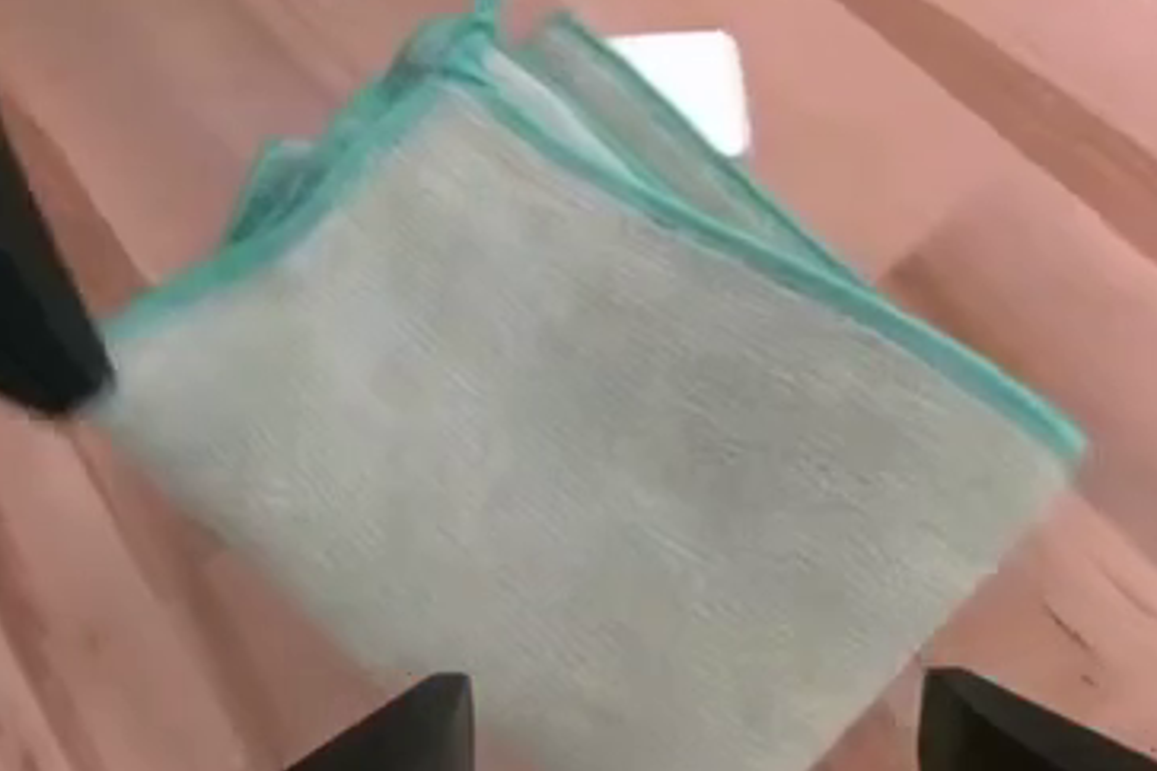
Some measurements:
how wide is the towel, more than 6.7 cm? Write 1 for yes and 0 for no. 1
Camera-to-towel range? About 23.3 cm.
